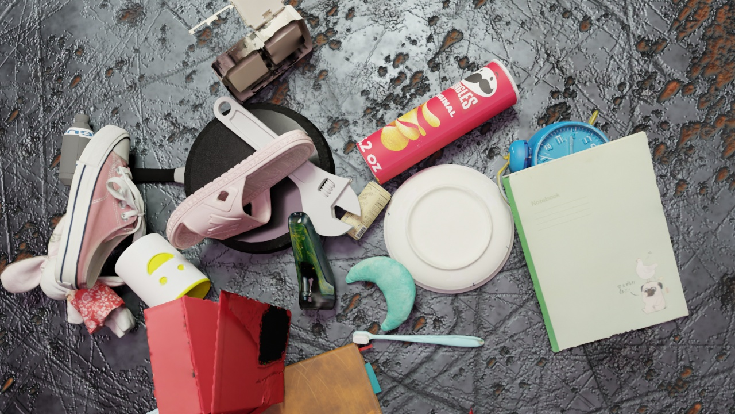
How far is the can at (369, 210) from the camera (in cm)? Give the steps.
Edge pixels: (383, 188), (347, 234)
Real span parallel to the image plane ~ 8.2 cm
Span in the image = sqrt((383 - 347)**2 + (234 - 188)**2) = 58 px
Focal length ~ 530 px
Distance from the camera = focal length * real span / span in the image = 530 * 8.2 / 58 = 74.9 cm
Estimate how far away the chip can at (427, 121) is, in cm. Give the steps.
Edge pixels: (367, 164), (512, 76)
Real span parallel to the image plane ~ 23.4 cm
Span in the image = sqrt((512 - 367)**2 + (164 - 76)**2) = 170 px
Distance from the camera = focal length * real span / span in the image = 530 * 23.4 / 170 = 73.0 cm
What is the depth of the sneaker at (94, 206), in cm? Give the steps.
Edge pixels: (115, 125), (88, 288)
Real span parallel to the image plane ~ 23.1 cm
Span in the image = sqrt((115 - 88)**2 + (288 - 125)**2) = 165 px
Distance from the camera = focal length * real span / span in the image = 530 * 23.1 / 165 = 74.2 cm
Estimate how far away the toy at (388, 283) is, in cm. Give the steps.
Edge pixels: (359, 261), (404, 321)
Real span parallel to the image plane ~ 10.4 cm
Span in the image = sqrt((404 - 359)**2 + (321 - 261)**2) = 75 px
Distance from the camera = focal length * real span / span in the image = 530 * 10.4 / 75 = 73.5 cm
